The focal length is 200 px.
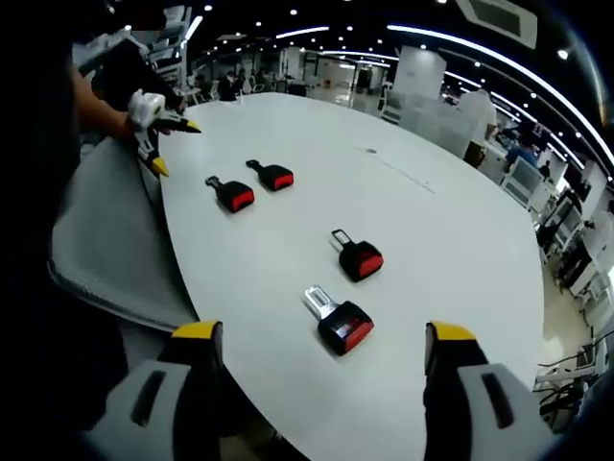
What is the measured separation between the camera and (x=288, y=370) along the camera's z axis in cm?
18.2

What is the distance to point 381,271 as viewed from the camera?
0.940 feet

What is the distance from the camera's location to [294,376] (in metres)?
0.177

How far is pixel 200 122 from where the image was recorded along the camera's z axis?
77.7 centimetres

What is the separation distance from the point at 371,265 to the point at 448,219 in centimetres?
28.5

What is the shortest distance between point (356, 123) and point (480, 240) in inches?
30.60

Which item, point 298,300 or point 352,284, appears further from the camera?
point 352,284

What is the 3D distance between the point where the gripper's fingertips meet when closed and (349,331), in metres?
0.087

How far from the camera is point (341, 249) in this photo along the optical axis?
30.8 centimetres

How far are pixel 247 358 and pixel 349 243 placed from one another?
212mm

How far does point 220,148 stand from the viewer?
0.537 m

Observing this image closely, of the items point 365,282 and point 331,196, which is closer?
point 365,282

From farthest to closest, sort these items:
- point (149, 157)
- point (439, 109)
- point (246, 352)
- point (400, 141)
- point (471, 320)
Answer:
point (439, 109)
point (400, 141)
point (149, 157)
point (471, 320)
point (246, 352)

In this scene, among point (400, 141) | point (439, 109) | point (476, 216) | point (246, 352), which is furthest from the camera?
point (439, 109)

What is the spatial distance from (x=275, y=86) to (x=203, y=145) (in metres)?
5.084

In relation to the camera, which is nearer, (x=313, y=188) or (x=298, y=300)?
(x=298, y=300)

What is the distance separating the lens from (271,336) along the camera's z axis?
20.7 centimetres

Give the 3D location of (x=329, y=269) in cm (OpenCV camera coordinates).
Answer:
(2.2, 4.8, 28.1)

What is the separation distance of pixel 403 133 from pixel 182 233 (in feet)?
3.488

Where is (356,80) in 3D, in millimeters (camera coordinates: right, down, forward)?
(1097, -3978, 4013)

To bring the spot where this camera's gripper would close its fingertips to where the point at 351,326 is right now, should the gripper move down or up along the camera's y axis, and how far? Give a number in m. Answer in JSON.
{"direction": "down", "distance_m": 0.035}

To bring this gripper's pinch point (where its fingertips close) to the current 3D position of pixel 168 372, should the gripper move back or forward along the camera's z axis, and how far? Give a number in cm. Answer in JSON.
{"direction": "back", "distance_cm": 7.0}

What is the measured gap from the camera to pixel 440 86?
3.065 m

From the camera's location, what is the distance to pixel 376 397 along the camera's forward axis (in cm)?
16.4

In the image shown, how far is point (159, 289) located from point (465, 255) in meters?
0.538

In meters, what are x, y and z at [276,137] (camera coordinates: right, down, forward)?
(-0.123, -0.326, 0.616)

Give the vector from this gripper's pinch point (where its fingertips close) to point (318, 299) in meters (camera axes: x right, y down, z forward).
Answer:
(0.002, 0.018, 0.121)
